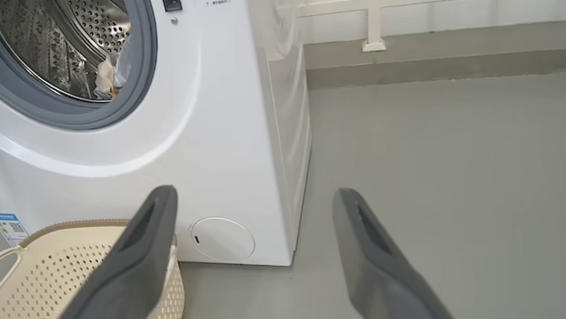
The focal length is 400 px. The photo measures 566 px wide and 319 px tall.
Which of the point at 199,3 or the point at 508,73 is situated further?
the point at 508,73

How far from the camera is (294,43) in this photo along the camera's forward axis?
0.707 meters

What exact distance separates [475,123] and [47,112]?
0.912 m

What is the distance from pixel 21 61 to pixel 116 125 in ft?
0.690

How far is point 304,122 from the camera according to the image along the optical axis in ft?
2.775

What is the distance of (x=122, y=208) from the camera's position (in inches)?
24.32

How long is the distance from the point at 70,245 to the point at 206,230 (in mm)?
242

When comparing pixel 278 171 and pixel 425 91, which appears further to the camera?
pixel 425 91

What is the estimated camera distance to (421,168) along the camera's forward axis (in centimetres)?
85.5

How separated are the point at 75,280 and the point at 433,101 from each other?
943 mm

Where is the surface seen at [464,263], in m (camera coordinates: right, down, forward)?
(0.273, 0.156, 0.634)

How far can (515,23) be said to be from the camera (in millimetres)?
1257

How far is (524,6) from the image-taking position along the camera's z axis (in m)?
1.223

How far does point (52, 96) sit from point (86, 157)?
0.113 metres

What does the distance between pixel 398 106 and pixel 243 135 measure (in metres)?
0.692

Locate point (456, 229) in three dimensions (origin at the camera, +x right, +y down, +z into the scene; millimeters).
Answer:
(289, 116, 697)

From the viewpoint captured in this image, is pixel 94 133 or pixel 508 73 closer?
pixel 94 133

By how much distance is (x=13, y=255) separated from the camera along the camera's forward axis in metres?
0.608

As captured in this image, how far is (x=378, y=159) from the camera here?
2.945ft

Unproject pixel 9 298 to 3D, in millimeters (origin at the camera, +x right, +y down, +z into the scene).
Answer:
(-416, 213, 567)

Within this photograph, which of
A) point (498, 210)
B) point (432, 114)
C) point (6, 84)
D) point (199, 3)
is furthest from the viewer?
point (432, 114)

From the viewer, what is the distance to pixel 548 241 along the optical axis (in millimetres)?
649

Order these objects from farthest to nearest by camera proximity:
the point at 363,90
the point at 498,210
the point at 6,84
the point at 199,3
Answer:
the point at 363,90 → the point at 498,210 → the point at 6,84 → the point at 199,3
